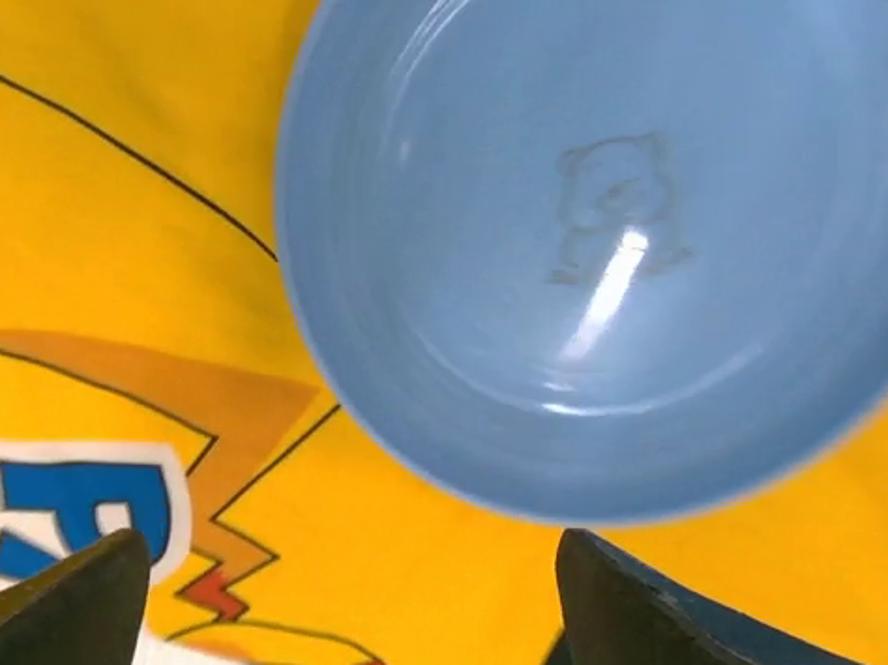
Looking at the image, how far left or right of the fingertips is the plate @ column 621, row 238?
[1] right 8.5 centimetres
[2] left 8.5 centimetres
[1]
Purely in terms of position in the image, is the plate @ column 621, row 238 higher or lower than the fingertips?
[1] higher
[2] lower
[1]
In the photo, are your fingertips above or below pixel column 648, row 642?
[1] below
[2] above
[2]
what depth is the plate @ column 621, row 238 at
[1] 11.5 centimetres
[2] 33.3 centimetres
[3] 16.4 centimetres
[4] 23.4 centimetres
[4]
